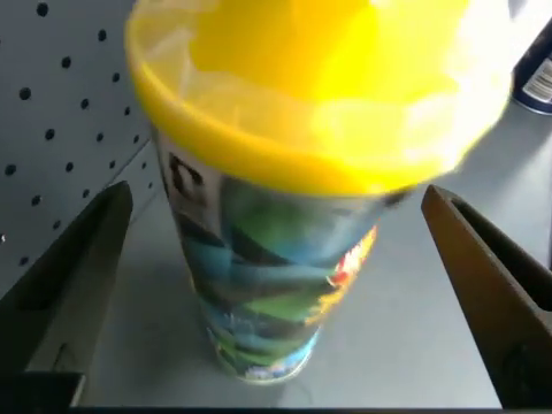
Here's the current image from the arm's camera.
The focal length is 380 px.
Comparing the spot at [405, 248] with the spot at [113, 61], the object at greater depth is the spot at [405, 248].
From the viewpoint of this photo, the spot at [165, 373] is 0.224 m away.
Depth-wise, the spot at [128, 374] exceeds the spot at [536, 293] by 0.135 m.
